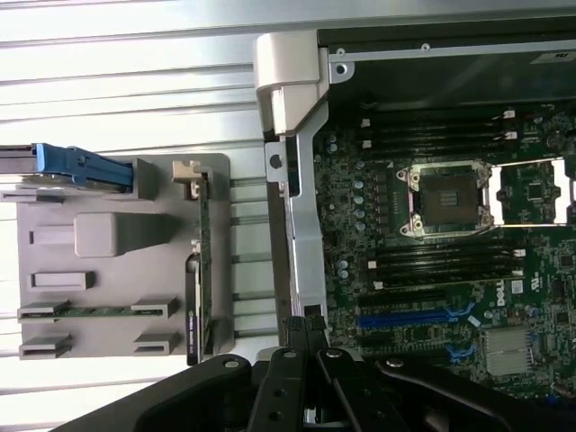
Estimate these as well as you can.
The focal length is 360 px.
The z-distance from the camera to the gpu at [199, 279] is 0.29 metres.
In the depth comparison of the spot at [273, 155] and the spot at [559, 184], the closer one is the spot at [273, 155].
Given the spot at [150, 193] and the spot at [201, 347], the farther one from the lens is the spot at [150, 193].
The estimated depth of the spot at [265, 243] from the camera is 0.37 metres.
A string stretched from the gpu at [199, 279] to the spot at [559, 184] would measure 0.32 metres.
